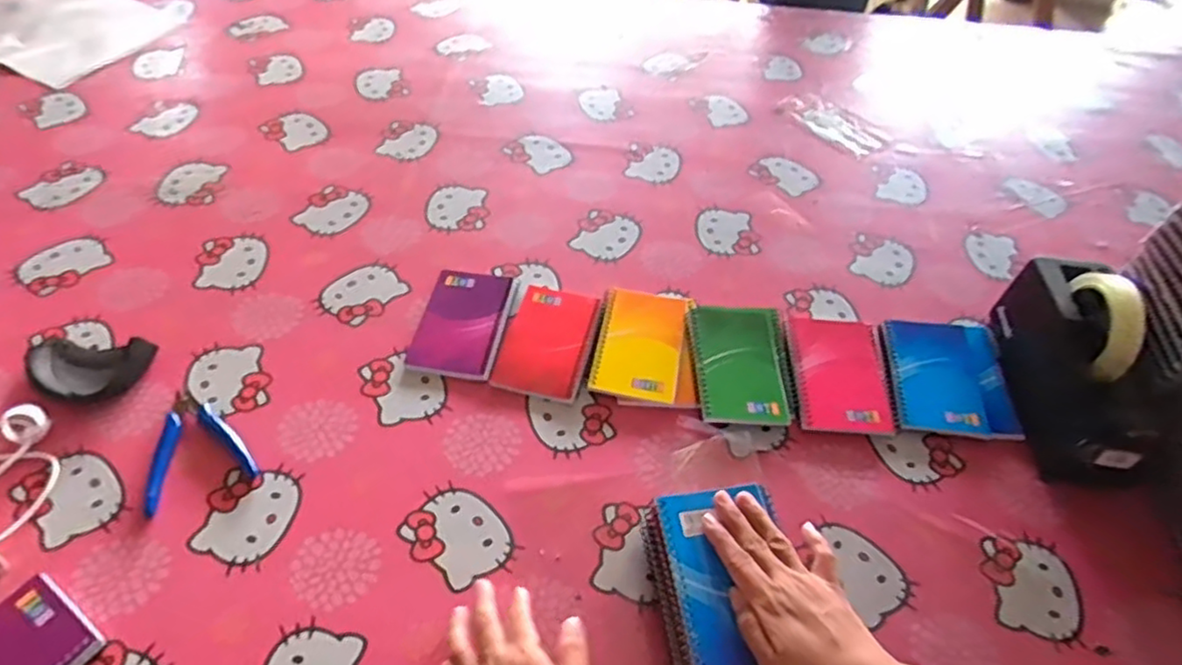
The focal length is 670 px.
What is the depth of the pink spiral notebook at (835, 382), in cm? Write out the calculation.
Opposite edges: (842, 321), (842, 433)
Physical span ≈ 11.1 cm
Apparent span = 433 − 321 = 112 px
Depth = focal length × physical span ÷ apparent span = 670 × 11.1 ÷ 112 = 66.4 cm
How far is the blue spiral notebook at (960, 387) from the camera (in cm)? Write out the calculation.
Opposite edges: (883, 323), (1023, 437)
Physical span ≈ 18.1 cm
Apparent span = √((1023 − 883)² + (437 − 323)²) = 181 px
Depth = focal length × physical span ÷ apparent span = 670 × 18.1 ÷ 181 = 67.0 cm
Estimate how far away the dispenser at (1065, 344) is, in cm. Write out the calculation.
Opposite edges: (1037, 258), (1127, 485)
Physical span ≈ 22.6 cm
Apparent span = √((1127 − 1037)² + (485 − 258)²) = 244 px
Depth = focal length × physical span ÷ apparent span = 670 × 22.6 ÷ 244 = 62.1 cm
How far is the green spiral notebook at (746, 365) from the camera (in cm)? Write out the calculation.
Opposite edges: (740, 308), (740, 424)
Physical span ≈ 11.4 cm
Apparent span = 424 − 308 = 116 px
Depth = focal length × physical span ÷ apparent span = 670 × 11.4 ÷ 116 = 65.8 cm
